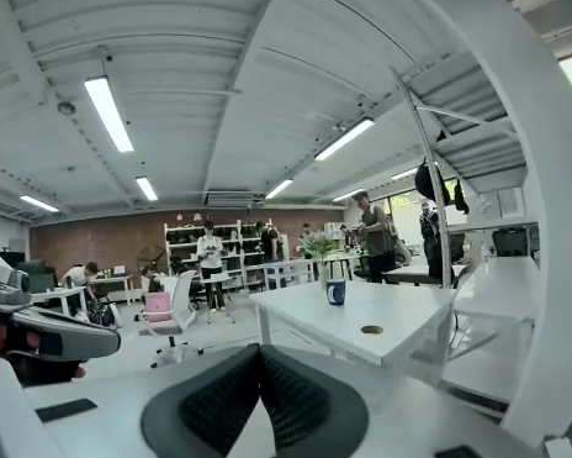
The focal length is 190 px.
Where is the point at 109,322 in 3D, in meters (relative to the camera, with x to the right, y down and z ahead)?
(-2.877, 1.491, 1.996)

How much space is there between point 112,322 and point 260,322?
310.2 cm

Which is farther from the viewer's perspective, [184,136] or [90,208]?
[90,208]

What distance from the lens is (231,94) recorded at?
1.96 metres

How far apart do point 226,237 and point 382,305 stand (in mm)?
5415

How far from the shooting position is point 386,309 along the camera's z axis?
0.63 meters

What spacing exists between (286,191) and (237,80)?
14.260 feet

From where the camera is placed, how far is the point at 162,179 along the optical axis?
4.13 meters

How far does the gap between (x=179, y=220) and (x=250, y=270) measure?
276.3cm

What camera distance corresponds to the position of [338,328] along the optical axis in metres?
0.52

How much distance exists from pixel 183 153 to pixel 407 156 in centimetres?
537.8

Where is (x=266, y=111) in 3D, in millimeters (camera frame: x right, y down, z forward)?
(-252, -1862, 2749)

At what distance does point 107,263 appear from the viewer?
4123 millimetres

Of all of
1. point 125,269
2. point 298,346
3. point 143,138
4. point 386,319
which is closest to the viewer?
point 386,319

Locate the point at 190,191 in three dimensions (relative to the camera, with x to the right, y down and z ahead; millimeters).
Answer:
(-2735, -1137, 4975)

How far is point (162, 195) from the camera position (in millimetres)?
4729

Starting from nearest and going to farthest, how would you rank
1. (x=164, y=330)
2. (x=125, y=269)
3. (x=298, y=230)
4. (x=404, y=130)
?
(x=164, y=330)
(x=404, y=130)
(x=125, y=269)
(x=298, y=230)

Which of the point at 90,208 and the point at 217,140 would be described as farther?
the point at 90,208

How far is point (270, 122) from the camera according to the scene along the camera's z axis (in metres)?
3.05

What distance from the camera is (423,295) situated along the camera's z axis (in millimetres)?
716

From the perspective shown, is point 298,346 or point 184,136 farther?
point 184,136

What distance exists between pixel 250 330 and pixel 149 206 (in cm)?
496.3

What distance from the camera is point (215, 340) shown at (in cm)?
213.8
